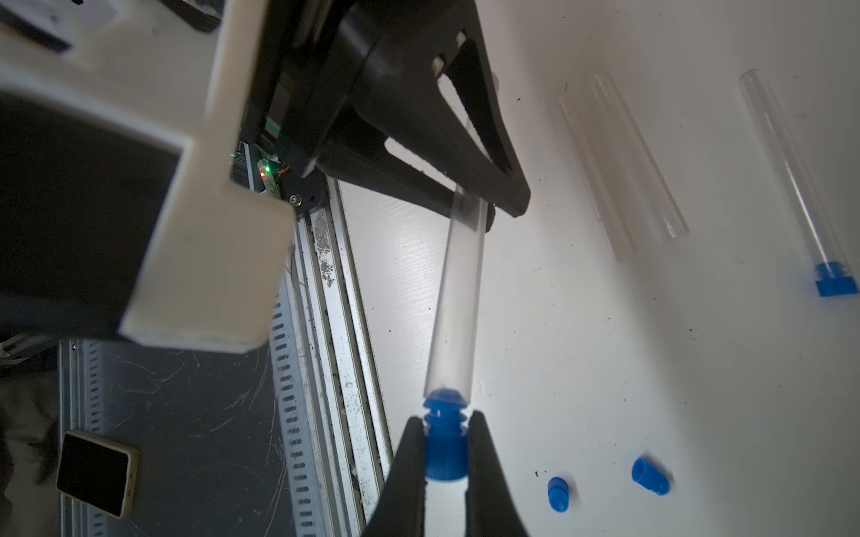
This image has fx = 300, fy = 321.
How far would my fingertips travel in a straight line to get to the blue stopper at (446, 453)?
Roughly 0.5in
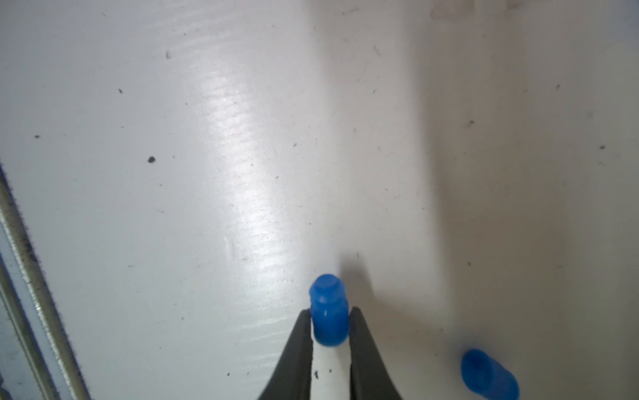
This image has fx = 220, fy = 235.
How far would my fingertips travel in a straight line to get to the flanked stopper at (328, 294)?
Roughly 0.7in
